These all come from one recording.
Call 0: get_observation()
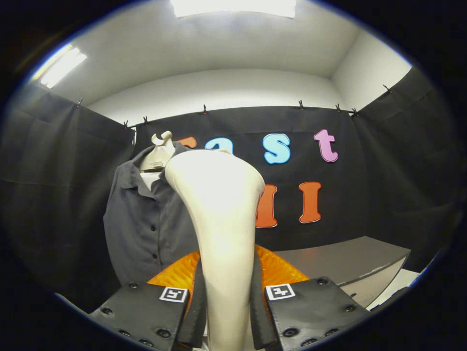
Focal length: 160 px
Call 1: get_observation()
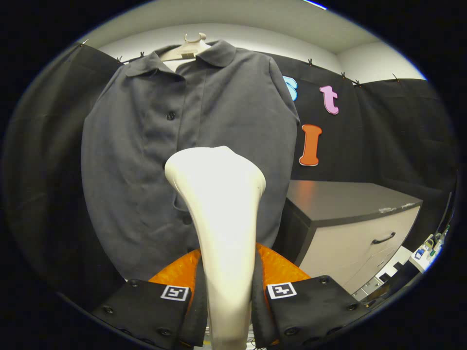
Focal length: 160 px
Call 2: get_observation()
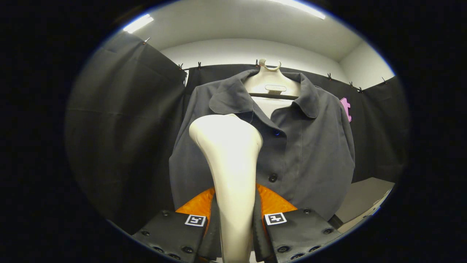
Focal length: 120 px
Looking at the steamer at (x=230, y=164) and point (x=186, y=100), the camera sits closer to the steamer at (x=230, y=164).
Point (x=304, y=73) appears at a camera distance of 955 millimetres.
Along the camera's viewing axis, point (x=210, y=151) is 123 millimetres out.
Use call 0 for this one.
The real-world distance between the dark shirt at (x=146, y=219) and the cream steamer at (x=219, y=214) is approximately 409 millimetres.
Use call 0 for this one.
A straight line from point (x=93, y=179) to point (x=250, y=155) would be 1204 millimetres long.
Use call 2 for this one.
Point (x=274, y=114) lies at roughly 241 millimetres from the camera.
